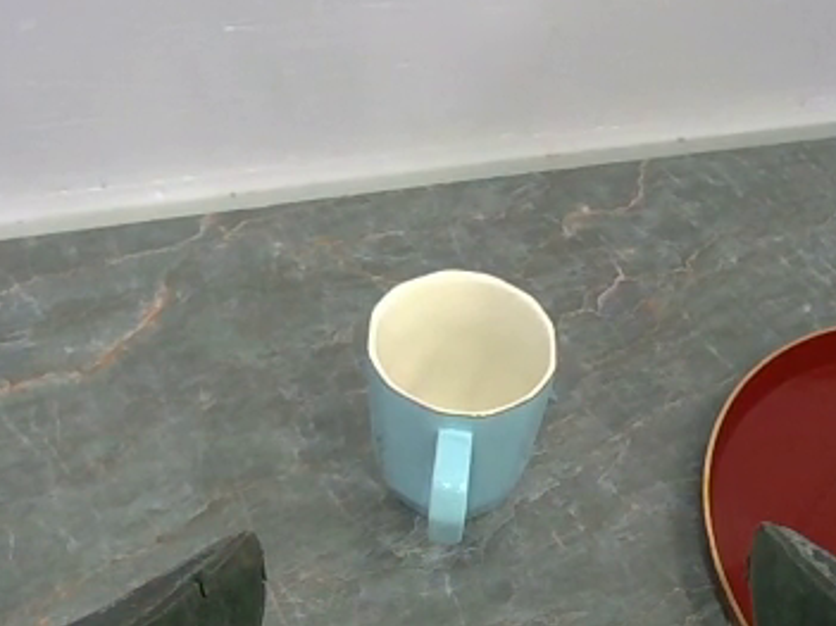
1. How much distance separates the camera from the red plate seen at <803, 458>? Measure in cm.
52.7 centimetres
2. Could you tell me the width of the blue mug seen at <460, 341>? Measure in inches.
3.0 inches
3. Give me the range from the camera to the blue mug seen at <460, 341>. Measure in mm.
440 millimetres
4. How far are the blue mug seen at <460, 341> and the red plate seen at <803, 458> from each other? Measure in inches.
8.5 inches
